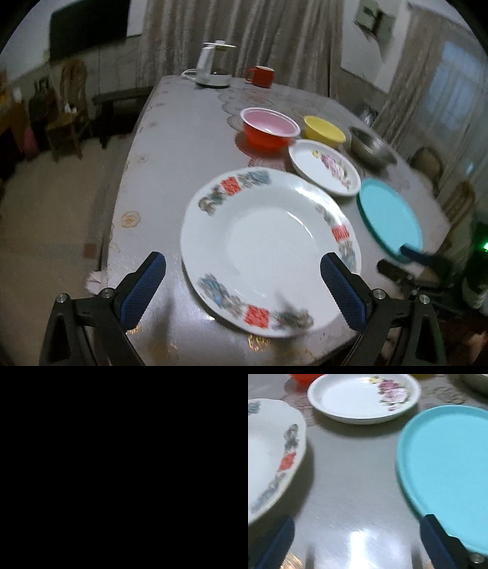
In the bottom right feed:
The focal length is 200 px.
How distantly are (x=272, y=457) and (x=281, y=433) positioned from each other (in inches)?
1.08

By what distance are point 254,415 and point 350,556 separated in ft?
0.653

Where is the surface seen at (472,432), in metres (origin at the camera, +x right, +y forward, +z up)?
(0.131, 0.225, 0.047)

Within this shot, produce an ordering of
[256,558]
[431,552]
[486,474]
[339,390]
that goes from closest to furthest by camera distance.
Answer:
[256,558], [431,552], [486,474], [339,390]

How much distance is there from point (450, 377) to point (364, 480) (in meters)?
0.291

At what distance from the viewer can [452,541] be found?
8.3cm

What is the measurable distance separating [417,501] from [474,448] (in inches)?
4.21

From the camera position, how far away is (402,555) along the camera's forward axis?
0.486 ft

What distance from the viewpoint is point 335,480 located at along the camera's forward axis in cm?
19.2

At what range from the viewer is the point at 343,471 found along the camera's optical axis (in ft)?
0.651

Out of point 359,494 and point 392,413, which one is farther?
point 392,413

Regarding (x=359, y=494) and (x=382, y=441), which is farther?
(x=382, y=441)

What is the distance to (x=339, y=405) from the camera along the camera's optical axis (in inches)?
10.30

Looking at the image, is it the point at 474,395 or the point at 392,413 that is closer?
the point at 392,413

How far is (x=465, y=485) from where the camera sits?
0.181 meters

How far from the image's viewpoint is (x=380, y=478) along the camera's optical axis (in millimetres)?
193

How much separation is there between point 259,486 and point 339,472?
0.080 metres

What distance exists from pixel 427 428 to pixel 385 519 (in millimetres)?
119

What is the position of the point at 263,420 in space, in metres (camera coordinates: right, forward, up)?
(-0.125, 0.215, 0.060)

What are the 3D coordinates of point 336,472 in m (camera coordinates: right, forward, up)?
(-0.031, 0.199, -0.001)

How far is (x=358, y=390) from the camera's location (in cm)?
28.4

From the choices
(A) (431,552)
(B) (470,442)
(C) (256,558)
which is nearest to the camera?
(C) (256,558)

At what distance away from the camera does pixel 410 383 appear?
26.5 cm
